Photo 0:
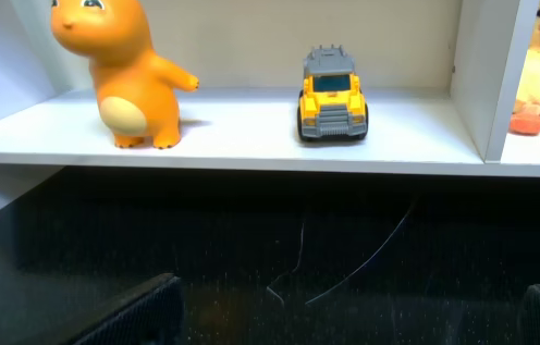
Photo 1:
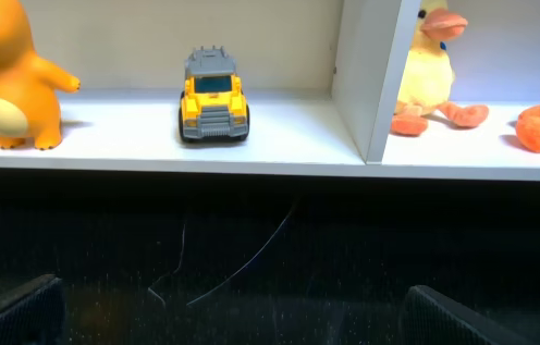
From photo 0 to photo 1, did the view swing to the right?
yes
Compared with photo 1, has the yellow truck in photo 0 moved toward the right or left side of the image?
right
